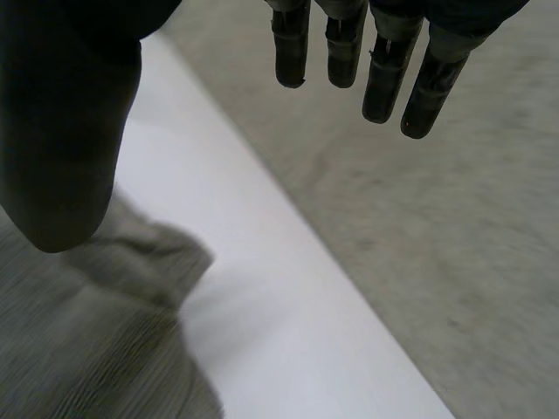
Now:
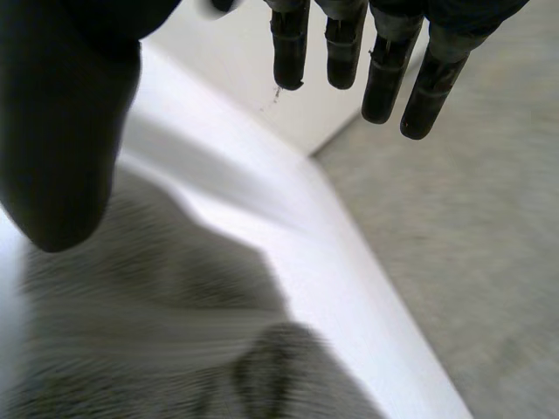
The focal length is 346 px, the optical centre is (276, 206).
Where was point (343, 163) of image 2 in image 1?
[186, 30]
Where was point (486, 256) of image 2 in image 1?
[301, 91]
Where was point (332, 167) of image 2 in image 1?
[177, 35]
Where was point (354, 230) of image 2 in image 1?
[202, 93]
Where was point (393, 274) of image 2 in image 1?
[239, 125]
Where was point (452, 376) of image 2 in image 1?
[287, 192]
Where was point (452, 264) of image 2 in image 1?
[279, 104]
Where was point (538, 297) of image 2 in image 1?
[335, 115]
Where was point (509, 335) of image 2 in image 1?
[319, 150]
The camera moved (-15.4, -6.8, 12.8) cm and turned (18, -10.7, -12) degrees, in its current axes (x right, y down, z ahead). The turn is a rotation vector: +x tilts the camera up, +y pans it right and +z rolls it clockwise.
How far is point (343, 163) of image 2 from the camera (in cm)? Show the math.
In image 1: (186, 30)
Lens distortion: small
With the camera's turn undone = (186, 30) rotated by (-18, 10.7, 12) degrees = (281, 147)
Parallax in x = 281 - 343 = -62 px
Pixels from centre = 281 - 276 = 5 px
Depth = (focal length · move right - pixels from centre · move ahead) / parallax = (346 · (-15.4) - 5 · 12.8) / (-62) = (-5328.4 - 64) / (-62) = -5392.4 / (-62) = 87.0 cm
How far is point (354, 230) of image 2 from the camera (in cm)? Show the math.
In image 1: (202, 93)
Lens distortion: small
With the camera's turn undone = (202, 93) rotated by (-18, 10.7, 12) degrees = (282, 201)
Parallax in x = 282 - 354 = -72 px
Pixels from centre = 282 - 276 = 6 px
Depth = (focal length · move right - pixels from centre · move ahead) / parallax = (346 · (-15.4) - 6 · 12.8) / (-72) = (-5328.4 - 76.8) / (-72) = -5405.2 / (-72) = 75.1 cm
